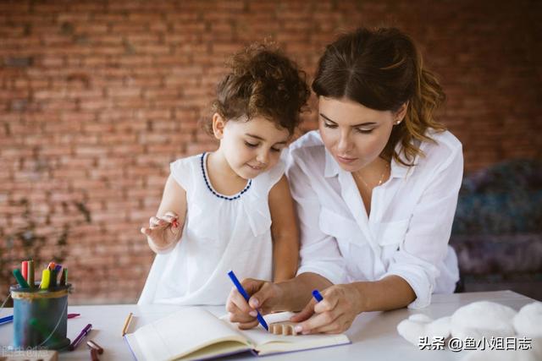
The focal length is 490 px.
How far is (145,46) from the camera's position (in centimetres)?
429

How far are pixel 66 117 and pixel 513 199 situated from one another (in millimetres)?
3940

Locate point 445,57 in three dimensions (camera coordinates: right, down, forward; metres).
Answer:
(1.61, -1.14, 4.53)

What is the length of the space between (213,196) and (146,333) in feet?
2.06

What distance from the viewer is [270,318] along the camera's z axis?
114 cm

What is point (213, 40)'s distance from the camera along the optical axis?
4340 millimetres

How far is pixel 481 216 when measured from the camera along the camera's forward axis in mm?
4121

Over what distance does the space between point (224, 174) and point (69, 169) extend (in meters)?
3.08

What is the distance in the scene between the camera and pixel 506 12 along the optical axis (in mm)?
4551

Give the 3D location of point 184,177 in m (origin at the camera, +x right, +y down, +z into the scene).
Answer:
(-0.28, -0.01, 1.60)

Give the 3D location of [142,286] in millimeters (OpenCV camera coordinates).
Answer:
(-1141, 941, 4355)

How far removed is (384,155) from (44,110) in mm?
3569

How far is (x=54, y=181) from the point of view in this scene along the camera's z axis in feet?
13.9

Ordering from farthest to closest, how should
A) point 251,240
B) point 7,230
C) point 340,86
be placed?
point 7,230
point 251,240
point 340,86

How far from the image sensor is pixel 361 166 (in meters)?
1.41

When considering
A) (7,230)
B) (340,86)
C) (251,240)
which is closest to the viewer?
(340,86)

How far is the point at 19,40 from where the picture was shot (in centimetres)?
422

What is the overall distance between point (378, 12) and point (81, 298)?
3.66m

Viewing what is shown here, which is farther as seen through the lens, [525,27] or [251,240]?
[525,27]

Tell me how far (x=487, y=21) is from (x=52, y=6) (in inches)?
153

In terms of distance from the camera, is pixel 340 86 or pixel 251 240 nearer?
pixel 340 86

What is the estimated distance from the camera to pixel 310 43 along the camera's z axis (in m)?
4.43

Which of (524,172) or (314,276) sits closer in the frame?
(314,276)
